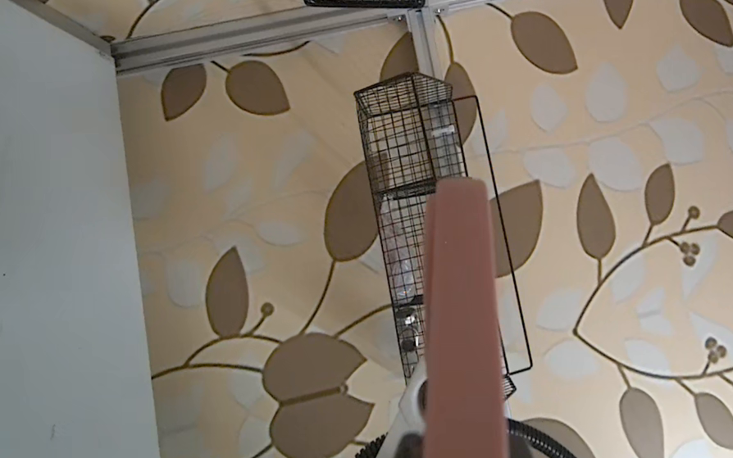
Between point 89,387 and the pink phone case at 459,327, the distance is 24.8 inches.
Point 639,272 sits 28.2 inches from the camera.
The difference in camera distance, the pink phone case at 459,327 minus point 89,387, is -21.6 inches.
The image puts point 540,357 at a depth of 28.9 inches.
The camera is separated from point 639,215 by 28.3 inches.
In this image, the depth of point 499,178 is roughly 29.5 inches.
